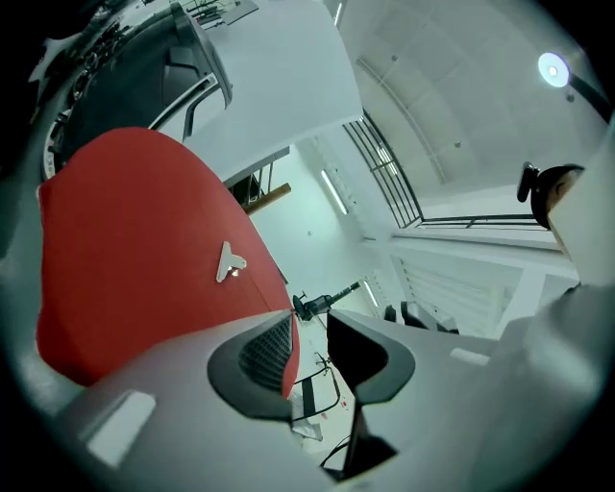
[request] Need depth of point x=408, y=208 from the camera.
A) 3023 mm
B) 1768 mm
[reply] A
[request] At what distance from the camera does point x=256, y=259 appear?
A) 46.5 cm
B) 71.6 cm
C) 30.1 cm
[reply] B
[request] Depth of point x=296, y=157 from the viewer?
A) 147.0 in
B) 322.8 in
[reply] A
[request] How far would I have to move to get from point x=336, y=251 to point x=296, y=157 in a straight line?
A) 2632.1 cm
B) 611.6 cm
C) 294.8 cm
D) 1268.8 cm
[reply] C
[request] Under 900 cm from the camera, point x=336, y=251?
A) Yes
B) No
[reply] A
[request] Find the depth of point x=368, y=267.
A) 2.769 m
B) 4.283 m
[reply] B
